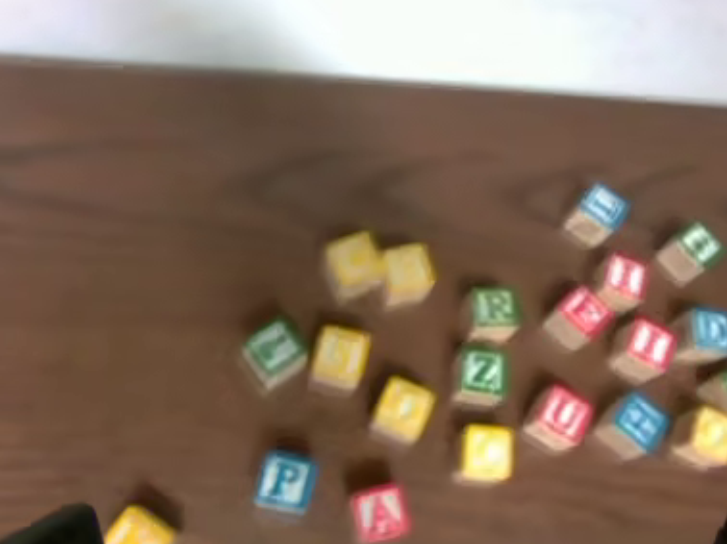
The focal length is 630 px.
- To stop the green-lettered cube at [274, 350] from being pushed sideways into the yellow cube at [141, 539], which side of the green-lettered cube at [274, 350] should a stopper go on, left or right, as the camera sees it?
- left
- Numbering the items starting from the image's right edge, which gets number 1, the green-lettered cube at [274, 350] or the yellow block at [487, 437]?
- the yellow block
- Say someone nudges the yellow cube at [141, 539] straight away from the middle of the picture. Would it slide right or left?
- left
